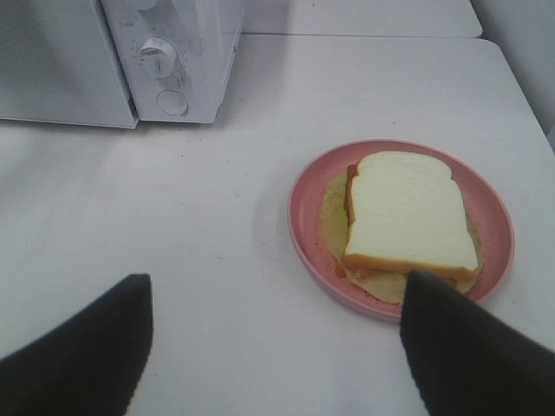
Question: State the distance between the gripper fingertips and the sandwich near (408, 212). Use inches. Tell me briefly.
Answer: Roughly 11.8in.

Question: Is the pink plate near (303, 209) on the left or right of the gripper as seen in the photo? Tell me briefly.
Answer: Right.

Question: Would the pink plate near (303, 209) remain out ahead of the end effector after it moves 30in forward? (Y/N)
Answer: N

